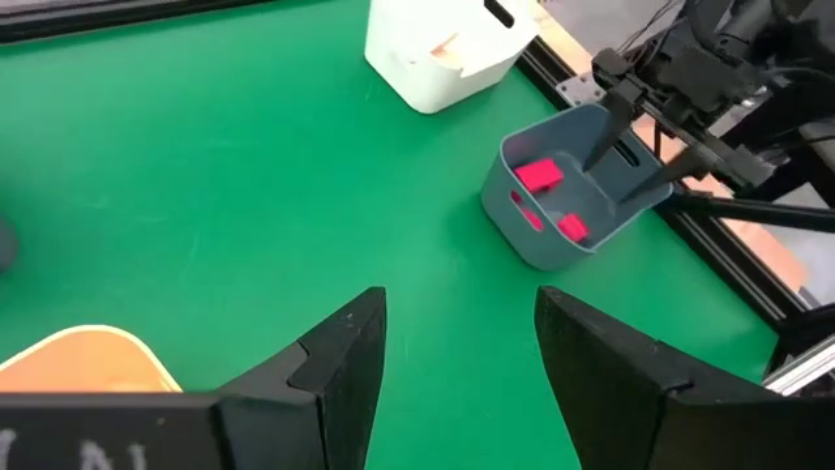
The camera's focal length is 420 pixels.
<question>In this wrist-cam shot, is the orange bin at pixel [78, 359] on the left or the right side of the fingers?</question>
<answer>Left</answer>
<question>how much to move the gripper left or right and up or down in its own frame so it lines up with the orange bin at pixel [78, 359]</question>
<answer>20.9 cm left, 9.3 cm down</answer>
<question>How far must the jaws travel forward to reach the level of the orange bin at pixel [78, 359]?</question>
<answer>Roughly 10.7 cm</answer>
